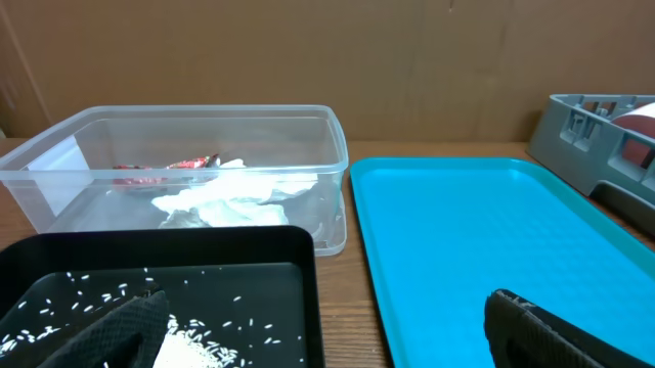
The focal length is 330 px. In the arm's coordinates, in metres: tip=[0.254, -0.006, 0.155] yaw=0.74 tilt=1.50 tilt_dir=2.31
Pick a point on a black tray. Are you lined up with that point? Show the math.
Black tray: pixel (247, 262)
Where the gripper would land if it went straight down: below the picture
Offset right in the picture: about -0.076 m
Offset up in the picture: about 0.183 m
Picture right, in the arm's axes = (cos(yaw), sin(yaw)) = (cos(0.74), sin(0.74)) = (0.738, 0.674)
Picture up, in the arm's axes = (-sin(yaw), cos(yaw)) = (-0.674, 0.738)
Move = offset right * picture right + offset up * picture up = -0.076 * (0.738, 0.674) + 0.183 * (-0.674, 0.738) = (-0.179, 0.084) m
New position = tip + move = (0.254, -0.006) + (-0.179, 0.084) = (0.075, 0.078) m
Length of the move = sqrt((-0.179)^2 + 0.084^2) = 0.198 m
Lined up (within 0.02 m)? 0.198 >= 0.02, so no
